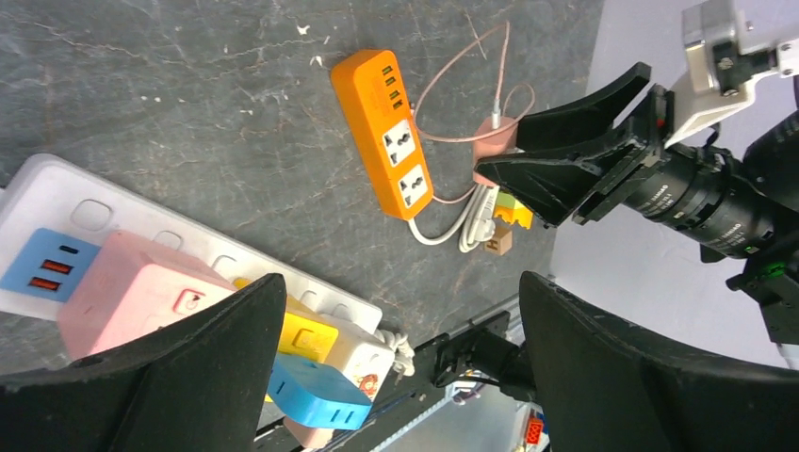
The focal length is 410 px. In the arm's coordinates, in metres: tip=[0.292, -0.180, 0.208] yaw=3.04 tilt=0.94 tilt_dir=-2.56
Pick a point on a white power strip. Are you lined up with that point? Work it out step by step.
White power strip: pixel (57, 198)
Where the gripper would land, going straight down: (189, 189)
Gap right in the picture ≈ -0.073 m
Gap up in the picture ≈ 0.016 m, ignoring height (the point only appears below the landing spot because of the viewpoint)
Picture right, in the arm's axes = (cos(yaw), sin(yaw)) = (cos(3.04), sin(3.04)) = (-0.995, 0.101)
Picture up, in the arm's axes = (-sin(yaw), cos(yaw)) = (-0.101, -0.995)
Move = gap right × picture right + gap up × picture up = -0.073 × (-0.995, 0.101) + 0.016 × (-0.101, -0.995) = (0.071, -0.023) m
Goal = tip + move = (0.292, -0.180) + (0.071, -0.023) = (0.363, -0.203) m
Length of the move = √(0.071² + (-0.023)²) = 0.075 m
Lined up (within 0.02 m)? 0.075 ≥ 0.02, so no
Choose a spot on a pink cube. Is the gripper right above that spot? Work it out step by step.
Pink cube: pixel (148, 284)
Where the gripper would land, going straight down: (189, 189)
Gap right in the picture ≈ -0.055 m
Gap up in the picture ≈ -0.020 m
Picture right, in the arm's axes = (cos(yaw), sin(yaw)) = (cos(3.04), sin(3.04)) = (-0.995, 0.101)
Picture up, in the arm's axes = (-sin(yaw), cos(yaw)) = (-0.101, -0.995)
Move = gap right × picture right + gap up × picture up = -0.055 × (-0.995, 0.101) + (-0.020) × (-0.101, -0.995) = (0.057, 0.014) m
Goal = tip + move = (0.292, -0.180) + (0.057, 0.014) = (0.349, -0.166) m
Length of the move = √(0.057² + 0.014²) = 0.059 m
Lined up (within 0.02 m)? 0.059 ≥ 0.02, so no
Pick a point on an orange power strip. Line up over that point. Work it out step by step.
Orange power strip: pixel (367, 79)
Where the gripper would land, going straight down: (189, 189)
Gap right in the picture ≈ 0.138 m
Gap up in the picture ≈ 0.070 m
Picture right, in the arm's axes = (cos(yaw), sin(yaw)) = (cos(3.04), sin(3.04)) = (-0.995, 0.101)
Picture up, in the arm's axes = (-sin(yaw), cos(yaw)) = (-0.101, -0.995)
Move = gap right × picture right + gap up × picture up = 0.138 × (-0.995, 0.101) + 0.070 × (-0.101, -0.995) = (-0.144, -0.056) m
Goal = tip + move = (0.292, -0.180) + (-0.144, -0.056) = (0.148, -0.236) m
Length of the move = √((-0.144)² + (-0.056)²) = 0.155 m
Lined up before moving (within 0.02 m)? 0.155 ≥ 0.02, so no
